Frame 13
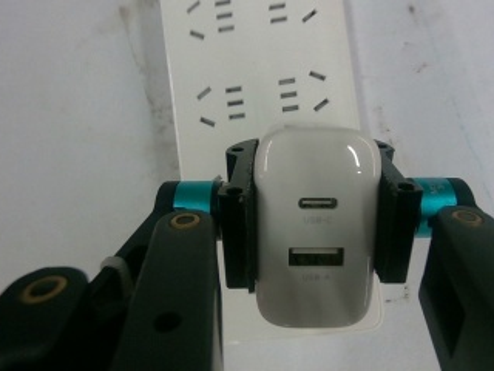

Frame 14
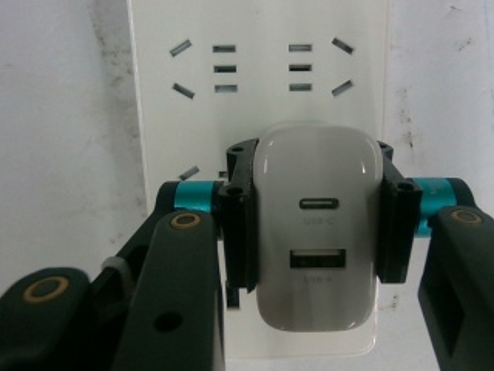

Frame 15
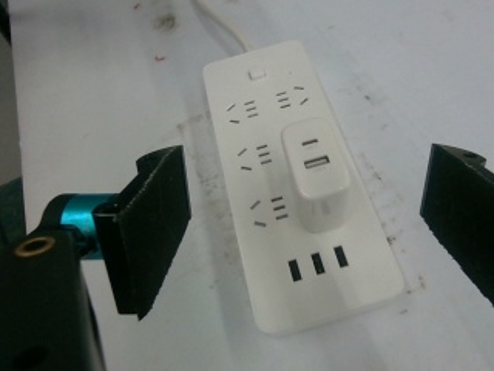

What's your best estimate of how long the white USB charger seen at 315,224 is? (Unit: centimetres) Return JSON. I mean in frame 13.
{"value_cm": 5.8}
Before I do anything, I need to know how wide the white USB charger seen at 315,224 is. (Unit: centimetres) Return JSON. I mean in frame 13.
{"value_cm": 3.2}
